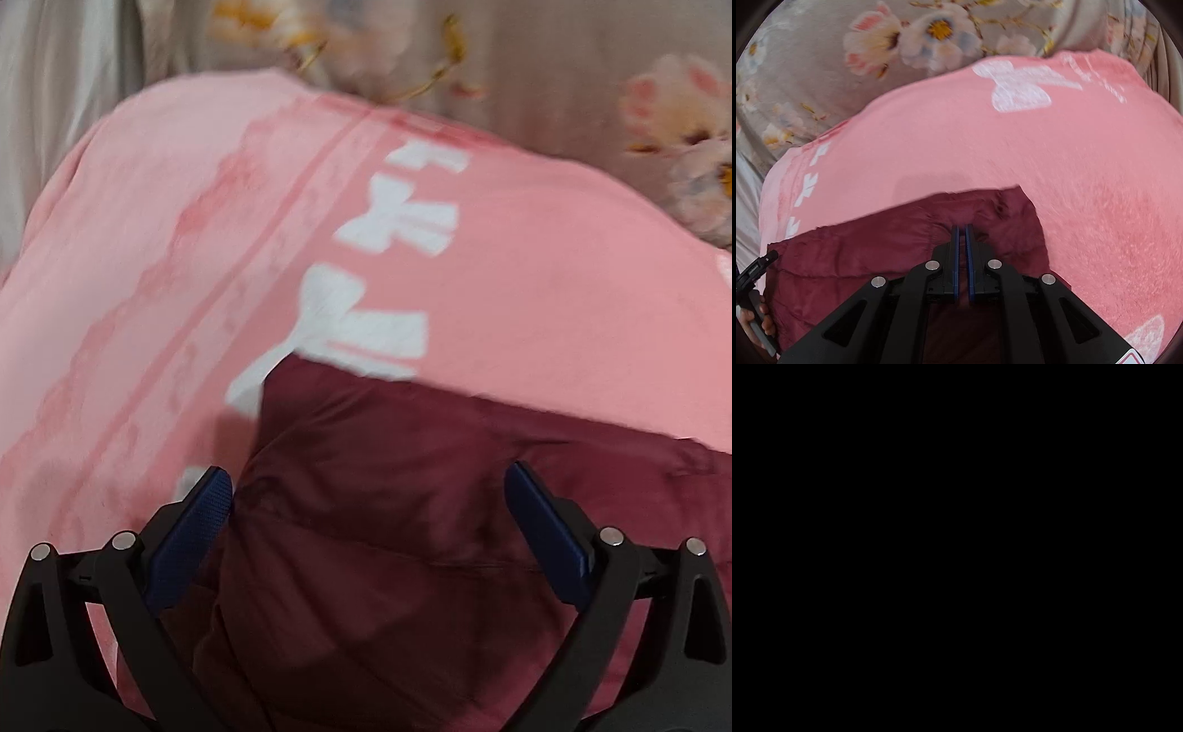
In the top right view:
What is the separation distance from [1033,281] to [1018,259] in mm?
30

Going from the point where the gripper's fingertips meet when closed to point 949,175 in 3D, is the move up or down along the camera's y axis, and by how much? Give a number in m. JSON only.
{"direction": "up", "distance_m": 0.050}

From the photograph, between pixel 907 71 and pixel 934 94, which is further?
pixel 907 71

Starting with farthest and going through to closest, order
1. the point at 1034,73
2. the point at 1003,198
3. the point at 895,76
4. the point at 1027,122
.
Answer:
the point at 895,76
the point at 1034,73
the point at 1027,122
the point at 1003,198

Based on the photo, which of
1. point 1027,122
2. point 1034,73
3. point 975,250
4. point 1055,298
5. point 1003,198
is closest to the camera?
point 1055,298

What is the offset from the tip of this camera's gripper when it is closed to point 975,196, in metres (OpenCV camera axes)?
(0.011, -0.030, 0.020)

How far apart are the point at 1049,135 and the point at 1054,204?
106 millimetres

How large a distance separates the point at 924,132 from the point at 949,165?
4.09 inches

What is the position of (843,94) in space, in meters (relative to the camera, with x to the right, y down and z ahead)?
(-0.351, -0.276, 0.372)

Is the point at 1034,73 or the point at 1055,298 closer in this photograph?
the point at 1055,298

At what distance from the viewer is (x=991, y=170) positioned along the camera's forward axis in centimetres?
18.7

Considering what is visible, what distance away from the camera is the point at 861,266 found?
12.3 cm

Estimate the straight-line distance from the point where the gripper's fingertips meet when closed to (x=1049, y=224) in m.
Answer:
0.074

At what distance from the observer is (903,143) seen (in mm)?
283

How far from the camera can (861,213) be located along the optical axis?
0.728ft

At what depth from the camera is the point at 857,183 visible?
26.8 centimetres

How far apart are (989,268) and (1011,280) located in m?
0.013

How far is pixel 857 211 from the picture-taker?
0.227m

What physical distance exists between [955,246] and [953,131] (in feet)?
0.648

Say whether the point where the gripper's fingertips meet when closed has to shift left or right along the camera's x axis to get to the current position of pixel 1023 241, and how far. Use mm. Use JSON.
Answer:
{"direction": "right", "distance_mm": 41}

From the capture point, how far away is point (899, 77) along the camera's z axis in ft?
1.314

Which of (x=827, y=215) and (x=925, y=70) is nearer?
(x=827, y=215)

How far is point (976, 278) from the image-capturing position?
7.1cm

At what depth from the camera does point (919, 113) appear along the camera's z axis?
0.318 metres

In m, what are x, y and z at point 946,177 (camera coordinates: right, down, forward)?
(-0.017, -0.011, 0.201)

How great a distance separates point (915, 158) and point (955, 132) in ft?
0.233

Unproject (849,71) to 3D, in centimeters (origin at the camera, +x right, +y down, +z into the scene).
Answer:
(-30.1, -31.3, 31.8)
